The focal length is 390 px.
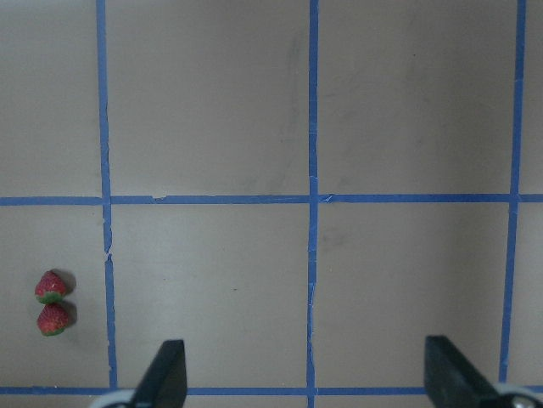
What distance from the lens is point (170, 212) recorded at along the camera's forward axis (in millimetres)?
463

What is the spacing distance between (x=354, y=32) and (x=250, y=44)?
0.386 ft

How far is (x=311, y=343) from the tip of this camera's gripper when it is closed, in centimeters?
33.6

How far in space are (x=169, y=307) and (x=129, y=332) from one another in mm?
58

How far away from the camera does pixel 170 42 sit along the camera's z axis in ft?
1.462

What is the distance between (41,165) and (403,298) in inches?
17.89

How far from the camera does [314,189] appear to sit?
460mm

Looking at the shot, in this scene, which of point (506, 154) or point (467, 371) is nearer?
point (467, 371)

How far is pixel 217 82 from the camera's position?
0.449m

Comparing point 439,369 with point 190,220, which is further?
point 190,220

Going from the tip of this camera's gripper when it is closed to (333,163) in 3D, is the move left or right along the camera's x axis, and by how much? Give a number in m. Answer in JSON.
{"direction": "right", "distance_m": 0.059}

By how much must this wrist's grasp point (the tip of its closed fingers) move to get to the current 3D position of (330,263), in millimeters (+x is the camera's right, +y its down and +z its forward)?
(57, 12, 308)

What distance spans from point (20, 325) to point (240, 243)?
286mm

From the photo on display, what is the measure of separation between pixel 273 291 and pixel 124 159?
23.4 centimetres

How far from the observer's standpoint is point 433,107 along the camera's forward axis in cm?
45.1

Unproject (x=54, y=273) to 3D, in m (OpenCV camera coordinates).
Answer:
(-0.260, 0.081, 0.469)

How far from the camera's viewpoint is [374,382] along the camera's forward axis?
481 mm

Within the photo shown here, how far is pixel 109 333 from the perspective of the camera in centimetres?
47.5

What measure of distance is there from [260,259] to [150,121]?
205mm

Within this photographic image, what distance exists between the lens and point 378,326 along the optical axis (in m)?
0.475

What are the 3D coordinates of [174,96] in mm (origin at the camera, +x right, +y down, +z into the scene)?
(-112, -125, 451)

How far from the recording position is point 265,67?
0.448 metres

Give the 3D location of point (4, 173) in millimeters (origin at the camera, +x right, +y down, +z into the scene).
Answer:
(-314, -37, 458)

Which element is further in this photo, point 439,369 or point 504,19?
point 504,19

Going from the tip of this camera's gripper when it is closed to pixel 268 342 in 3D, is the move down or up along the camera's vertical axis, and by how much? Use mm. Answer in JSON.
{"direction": "down", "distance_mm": 108}
